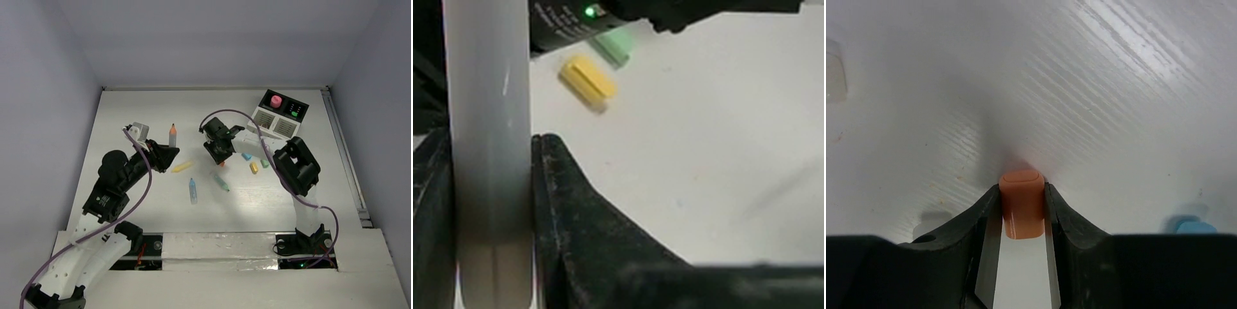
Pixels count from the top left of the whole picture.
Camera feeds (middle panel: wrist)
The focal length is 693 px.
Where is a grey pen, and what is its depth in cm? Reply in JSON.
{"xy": [488, 45], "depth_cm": 11.1}
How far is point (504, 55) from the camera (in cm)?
11.2
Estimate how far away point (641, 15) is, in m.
0.292
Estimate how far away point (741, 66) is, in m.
0.648
